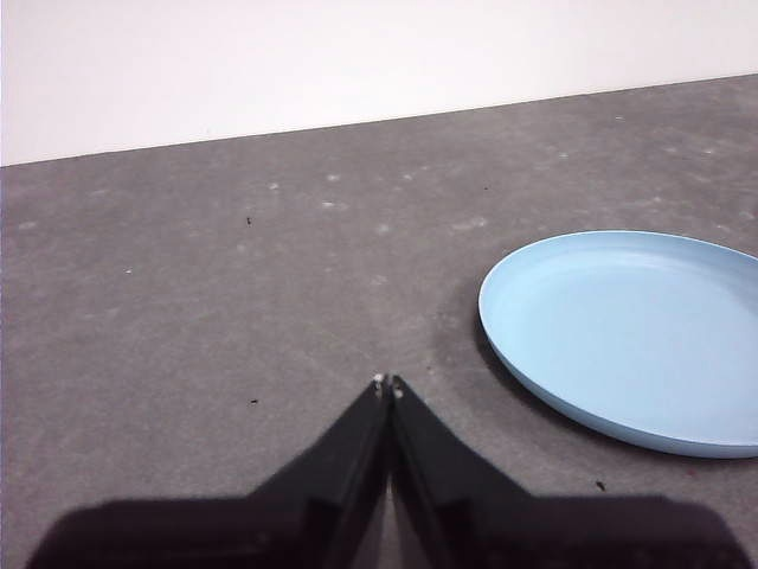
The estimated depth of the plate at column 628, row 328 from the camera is 13 inches.
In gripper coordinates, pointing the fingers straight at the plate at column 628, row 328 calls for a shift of 6 inches to the right and 3 inches down.
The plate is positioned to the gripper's right.
